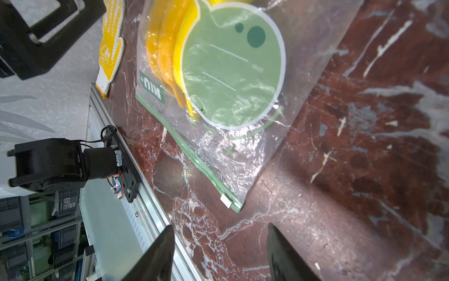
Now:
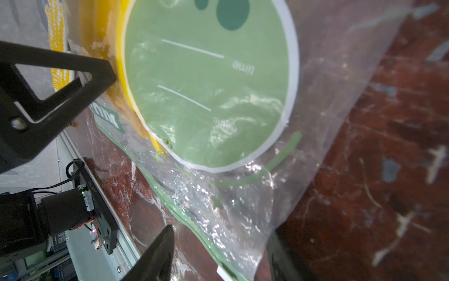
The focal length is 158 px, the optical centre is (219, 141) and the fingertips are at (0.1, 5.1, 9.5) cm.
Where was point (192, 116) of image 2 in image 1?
[222, 93]
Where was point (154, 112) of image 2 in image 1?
[196, 89]
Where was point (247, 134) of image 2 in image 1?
[254, 106]
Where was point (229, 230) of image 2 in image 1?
[234, 169]
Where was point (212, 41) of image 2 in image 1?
[242, 51]
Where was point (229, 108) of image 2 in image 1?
[246, 90]
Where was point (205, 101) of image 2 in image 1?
[233, 85]
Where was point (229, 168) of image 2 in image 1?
[241, 127]
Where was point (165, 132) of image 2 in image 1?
[201, 102]
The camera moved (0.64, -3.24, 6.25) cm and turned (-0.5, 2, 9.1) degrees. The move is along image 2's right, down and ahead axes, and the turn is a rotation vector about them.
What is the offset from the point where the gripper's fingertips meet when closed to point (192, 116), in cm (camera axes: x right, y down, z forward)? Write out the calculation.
Match in image 1: (222, 93)
Lens distortion: small, but non-square pixels can throw off triangulation
Depth by eye ~ 9.8 cm
Right of the camera ~ -1.7 cm
Down from the camera ~ -1.4 cm
Offset = (right, down, depth) - fingertips = (-1.7, -1.4, 9.8) - (0.1, 5.1, 9.5) = (-1.8, -6.5, 0.3) cm
Between the fingers? no
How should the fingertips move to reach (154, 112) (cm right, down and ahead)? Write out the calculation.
Match in image 1: (196, 89)
Lens distortion: small
Without the rotation = (196, 89) rotated by (0.5, -2, -9.1) degrees = (182, 92)
Parallax in x = 182 - 154 = 28 px
Pixels from centre = 182 - 219 = -37 px
Depth = (focal length * move right - pixels from centre * move ahead) / parallax = (158 * 0.64 - (-37) * 6.25) / 28 = (101.12 - (-231.25)) / 28 = 332.37 / 28 = 11.9 cm
Right of the camera ~ -4.9 cm
Down from the camera ~ -2.0 cm
Offset = (right, down, depth) - fingertips = (-4.9, -2.0, 11.9) - (0.1, 5.1, 9.5) = (-5.0, -7.1, 2.4) cm
Between the fingers? no
